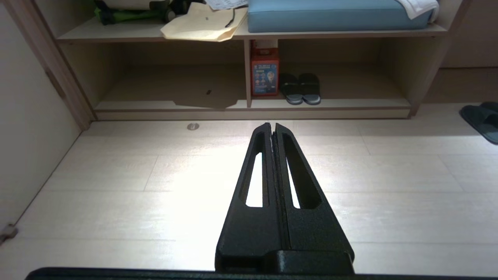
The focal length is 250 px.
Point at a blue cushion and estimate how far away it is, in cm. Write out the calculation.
Location: (277, 16)
Edges: (248, 16), (430, 16)
Span in pixels = 430 − 248 = 182 px
True span ≈ 70.5 cm
Depth = focal length × true span / span in pixels = 250 × 70.5 / 182 = 96.8 cm
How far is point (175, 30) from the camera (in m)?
1.018
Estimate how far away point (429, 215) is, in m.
0.864
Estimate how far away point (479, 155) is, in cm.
106.6
